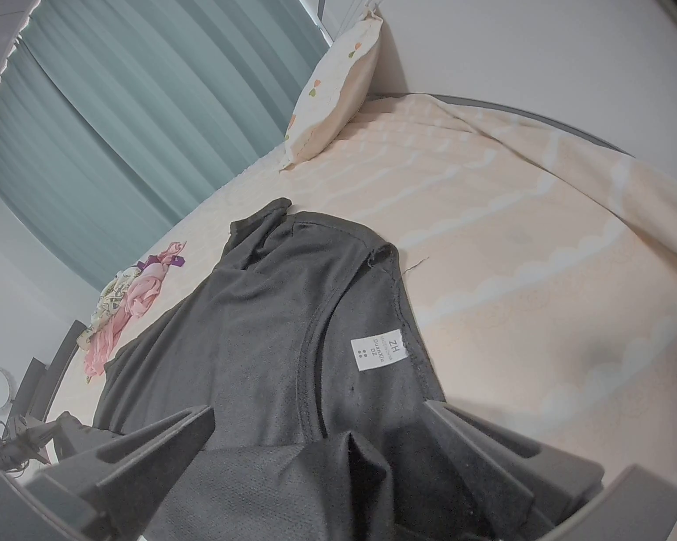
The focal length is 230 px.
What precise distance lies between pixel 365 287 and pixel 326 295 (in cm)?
3.1

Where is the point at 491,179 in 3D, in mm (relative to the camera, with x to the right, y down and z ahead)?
(151, -91, 198)

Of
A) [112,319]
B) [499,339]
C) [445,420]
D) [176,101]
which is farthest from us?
[176,101]

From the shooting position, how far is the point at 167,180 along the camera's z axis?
4.344 ft

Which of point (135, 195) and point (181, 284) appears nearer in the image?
point (181, 284)

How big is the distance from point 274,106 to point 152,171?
0.964m

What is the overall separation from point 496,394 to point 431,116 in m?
0.435

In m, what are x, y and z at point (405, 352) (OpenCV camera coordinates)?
(0.039, 0.046, 0.124)

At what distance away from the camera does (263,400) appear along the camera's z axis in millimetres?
130

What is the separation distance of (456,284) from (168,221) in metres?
2.017

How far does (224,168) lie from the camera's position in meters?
1.381

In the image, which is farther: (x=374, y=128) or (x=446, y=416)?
(x=374, y=128)

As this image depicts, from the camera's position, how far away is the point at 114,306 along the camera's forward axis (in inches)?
17.57

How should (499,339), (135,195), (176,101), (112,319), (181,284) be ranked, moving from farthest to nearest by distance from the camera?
1. (135,195)
2. (176,101)
3. (112,319)
4. (181,284)
5. (499,339)

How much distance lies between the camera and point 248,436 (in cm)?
11.4

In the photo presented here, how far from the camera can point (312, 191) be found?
364mm

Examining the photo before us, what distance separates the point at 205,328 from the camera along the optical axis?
22.9cm

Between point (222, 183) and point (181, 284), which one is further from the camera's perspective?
point (222, 183)

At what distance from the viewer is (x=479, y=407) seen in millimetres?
87

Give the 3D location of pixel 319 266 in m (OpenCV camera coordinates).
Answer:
(-0.017, -0.003, 0.201)

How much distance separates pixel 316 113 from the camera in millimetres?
464

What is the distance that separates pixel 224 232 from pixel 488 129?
1.630 feet

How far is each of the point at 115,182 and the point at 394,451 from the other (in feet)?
7.114
